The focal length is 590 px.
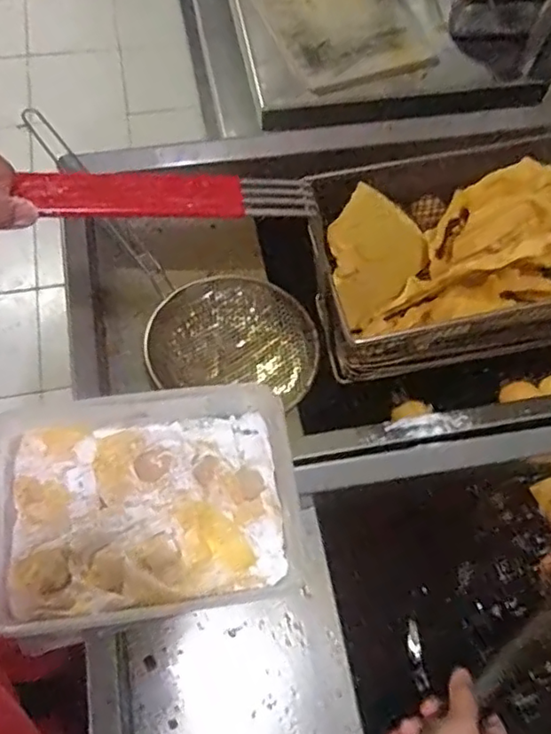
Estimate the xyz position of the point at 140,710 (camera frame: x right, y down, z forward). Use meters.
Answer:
(-0.118, 0.300, 0.523)

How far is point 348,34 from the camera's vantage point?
31.70 inches

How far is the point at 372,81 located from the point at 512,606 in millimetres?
664

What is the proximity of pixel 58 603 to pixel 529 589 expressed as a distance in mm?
484

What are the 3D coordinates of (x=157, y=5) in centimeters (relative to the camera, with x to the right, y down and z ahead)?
(-38.8, -118.8, 191.4)

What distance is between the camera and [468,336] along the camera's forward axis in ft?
1.77

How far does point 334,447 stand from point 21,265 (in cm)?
124.0

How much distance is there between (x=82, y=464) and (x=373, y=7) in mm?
739

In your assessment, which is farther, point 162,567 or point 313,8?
point 313,8

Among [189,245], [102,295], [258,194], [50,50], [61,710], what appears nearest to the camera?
[258,194]

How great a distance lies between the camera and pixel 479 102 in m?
0.73

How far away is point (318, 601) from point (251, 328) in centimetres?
29.9

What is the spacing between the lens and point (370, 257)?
0.57m

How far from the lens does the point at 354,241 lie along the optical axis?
554mm

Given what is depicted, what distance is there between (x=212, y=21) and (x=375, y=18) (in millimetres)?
892

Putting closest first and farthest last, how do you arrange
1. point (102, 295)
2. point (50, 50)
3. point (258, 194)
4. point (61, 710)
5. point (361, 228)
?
point (258, 194)
point (61, 710)
point (361, 228)
point (102, 295)
point (50, 50)

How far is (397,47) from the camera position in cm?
79.6

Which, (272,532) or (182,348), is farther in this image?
(182,348)

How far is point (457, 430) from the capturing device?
574 mm

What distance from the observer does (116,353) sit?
0.66m

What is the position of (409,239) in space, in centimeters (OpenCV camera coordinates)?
(12.7, -12.1, 56.9)

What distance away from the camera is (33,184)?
13.52 inches

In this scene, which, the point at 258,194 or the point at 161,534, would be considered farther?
the point at 161,534
